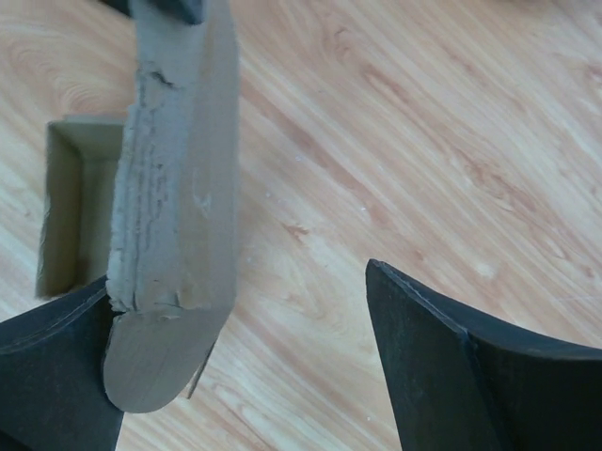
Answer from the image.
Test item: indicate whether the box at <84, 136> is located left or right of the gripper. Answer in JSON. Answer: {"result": "left"}
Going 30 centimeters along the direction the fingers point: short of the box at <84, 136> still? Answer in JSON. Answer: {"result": false}
